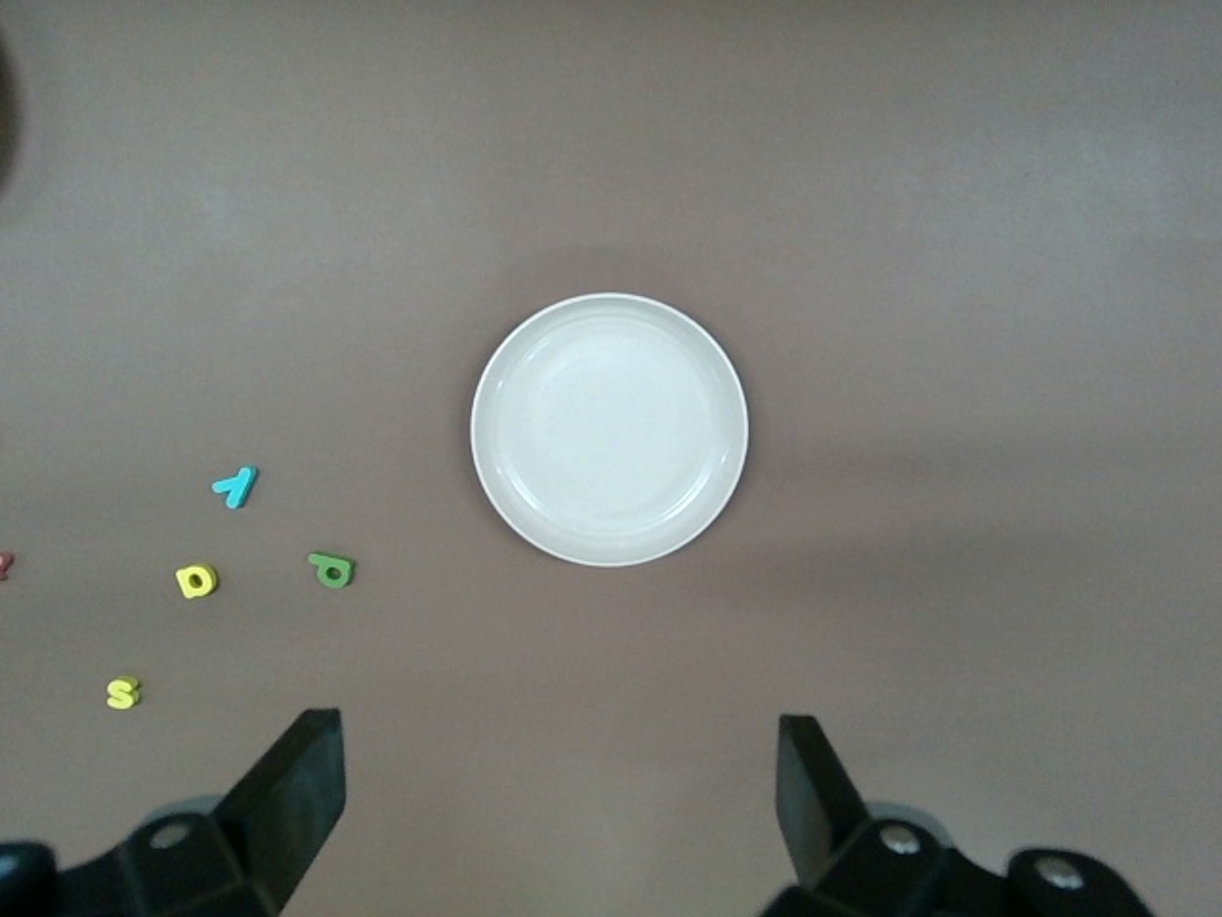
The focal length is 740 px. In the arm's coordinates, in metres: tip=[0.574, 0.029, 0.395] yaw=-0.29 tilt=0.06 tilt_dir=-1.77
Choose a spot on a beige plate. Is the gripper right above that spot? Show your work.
Beige plate: at (608, 430)
Spot straight below the gripper: (593, 450)
Offset right in the image ≈ 0.011 m
Offset up in the image ≈ 0.015 m
Image right, in the arm's axes = (cos(yaw), sin(yaw)) = (cos(-0.29), sin(-0.29)) = (0.958, -0.286)
Image up, in the arm's axes = (-sin(yaw), cos(yaw)) = (0.286, 0.958)
Move = offset right · image right + offset up · image up = 0.011 · (0.958, -0.286) + 0.015 · (0.286, 0.958) = (0.015, 0.011) m
New position = tip + move = (0.574, 0.029) + (0.015, 0.011) = (0.589, 0.040) m
Length of the move = √(0.015² + 0.011²) = 0.019 m
Lined up (within 0.02 m)? 0.019 < 0.02, so yes
